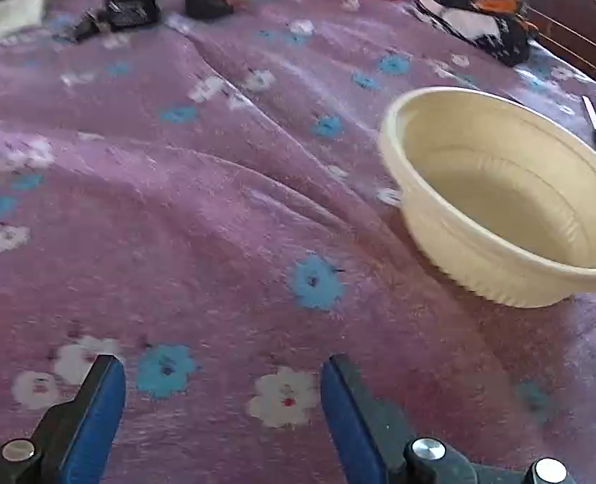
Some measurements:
State how much farther from the camera the spot at (309, 216) is than the spot at (414, 424). Give it in m.
about 0.062m
Has the purple floral cloth at pixel (198, 212) got more than 0.1m of space between it and the camera?
yep
What depth does the camera see the spot at (390, 251) at (m)?
about 0.199m
By what amount is the spot at (479, 57) deeper than the spot at (212, 300) (m)?
about 0.248m
Of the spot at (135, 169) and the spot at (90, 247), which lies nearer to the camera?
the spot at (90, 247)
